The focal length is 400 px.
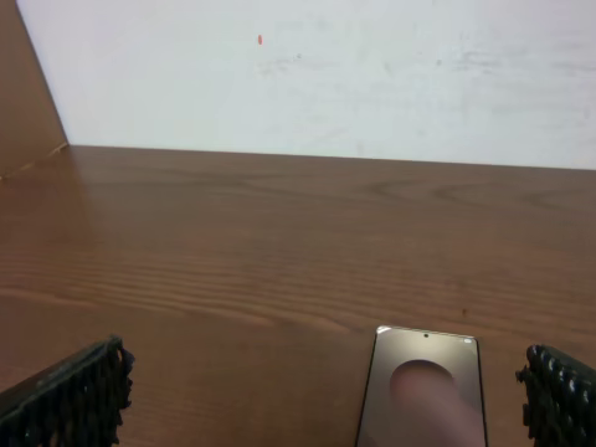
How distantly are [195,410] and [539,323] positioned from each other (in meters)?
0.270

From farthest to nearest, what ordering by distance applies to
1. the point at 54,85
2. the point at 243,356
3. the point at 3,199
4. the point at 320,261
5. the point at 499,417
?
the point at 54,85, the point at 3,199, the point at 320,261, the point at 243,356, the point at 499,417

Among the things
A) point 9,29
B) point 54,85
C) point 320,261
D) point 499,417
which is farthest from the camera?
point 54,85

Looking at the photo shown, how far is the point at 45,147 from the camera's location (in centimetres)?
68.2

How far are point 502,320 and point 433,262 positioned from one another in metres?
0.089

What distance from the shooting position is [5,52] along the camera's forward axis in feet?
1.977

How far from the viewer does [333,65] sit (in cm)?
55.4

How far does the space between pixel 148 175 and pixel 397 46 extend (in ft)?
1.275

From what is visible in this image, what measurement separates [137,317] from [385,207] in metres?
0.292

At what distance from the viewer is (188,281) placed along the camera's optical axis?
0.387 metres

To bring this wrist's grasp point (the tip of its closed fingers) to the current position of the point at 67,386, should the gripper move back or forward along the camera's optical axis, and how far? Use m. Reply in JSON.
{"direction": "back", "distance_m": 0.017}

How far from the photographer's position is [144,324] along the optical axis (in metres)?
0.341

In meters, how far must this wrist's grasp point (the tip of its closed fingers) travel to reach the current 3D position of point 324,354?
0.217

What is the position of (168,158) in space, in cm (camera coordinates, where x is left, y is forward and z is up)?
(19.9, 64.8, 10.1)

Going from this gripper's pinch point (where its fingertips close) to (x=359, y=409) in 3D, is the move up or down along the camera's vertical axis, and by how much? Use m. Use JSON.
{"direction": "down", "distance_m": 0.088}

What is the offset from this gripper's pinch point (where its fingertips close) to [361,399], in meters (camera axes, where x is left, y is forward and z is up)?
(-0.035, 0.173, -0.085)

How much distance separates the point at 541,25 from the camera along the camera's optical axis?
47.1 cm

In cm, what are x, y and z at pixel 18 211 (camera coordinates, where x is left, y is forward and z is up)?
(33.9, 52.2, 1.4)

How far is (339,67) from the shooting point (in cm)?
55.4

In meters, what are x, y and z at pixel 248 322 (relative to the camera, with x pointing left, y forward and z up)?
(0.039, 0.336, -0.081)

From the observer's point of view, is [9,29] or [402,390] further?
[9,29]

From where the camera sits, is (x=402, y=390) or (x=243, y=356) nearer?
(x=402, y=390)

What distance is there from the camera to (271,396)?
27.5 centimetres

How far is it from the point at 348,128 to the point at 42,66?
480 mm

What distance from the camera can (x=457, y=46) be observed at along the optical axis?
0.505m

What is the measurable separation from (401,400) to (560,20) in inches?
19.32
